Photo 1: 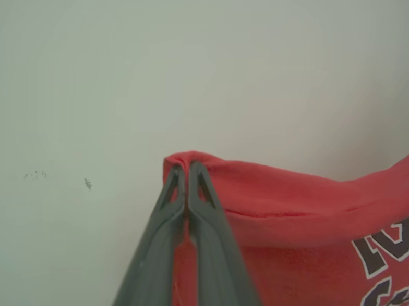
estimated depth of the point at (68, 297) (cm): 19.6
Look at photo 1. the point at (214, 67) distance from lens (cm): 23.5
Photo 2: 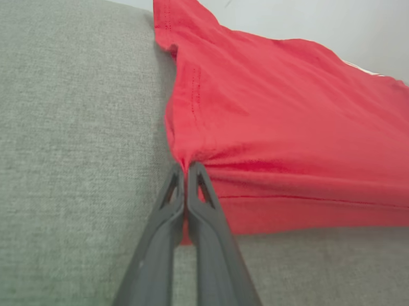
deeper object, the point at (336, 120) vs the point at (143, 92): point at (336, 120)
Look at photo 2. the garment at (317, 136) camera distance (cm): 20.0
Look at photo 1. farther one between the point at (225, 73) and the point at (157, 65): point at (225, 73)
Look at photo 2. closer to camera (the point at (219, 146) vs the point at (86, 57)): point at (219, 146)
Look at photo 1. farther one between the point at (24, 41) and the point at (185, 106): point at (185, 106)
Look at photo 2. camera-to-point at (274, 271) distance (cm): 13.3
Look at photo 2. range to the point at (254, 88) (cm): 22.9
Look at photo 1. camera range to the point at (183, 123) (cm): 22.7
